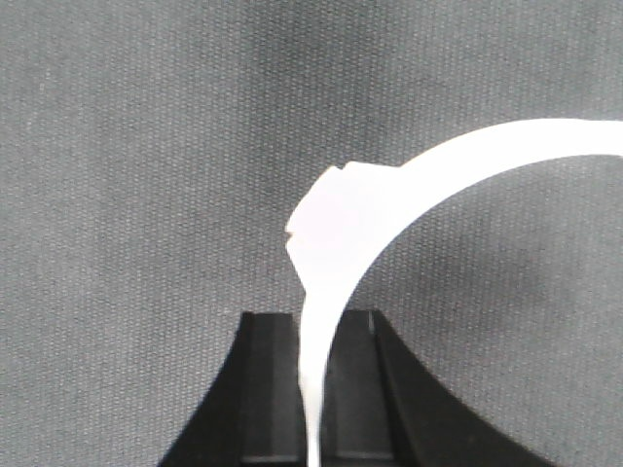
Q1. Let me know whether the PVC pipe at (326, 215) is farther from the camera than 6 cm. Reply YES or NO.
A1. YES.

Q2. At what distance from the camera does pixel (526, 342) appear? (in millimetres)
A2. About 183 mm.

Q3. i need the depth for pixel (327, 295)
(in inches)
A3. About 4 in.

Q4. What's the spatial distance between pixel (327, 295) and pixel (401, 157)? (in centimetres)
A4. About 9 cm.

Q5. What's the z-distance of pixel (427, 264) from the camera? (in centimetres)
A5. About 18 cm.

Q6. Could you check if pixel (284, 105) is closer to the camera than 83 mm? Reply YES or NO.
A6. NO.

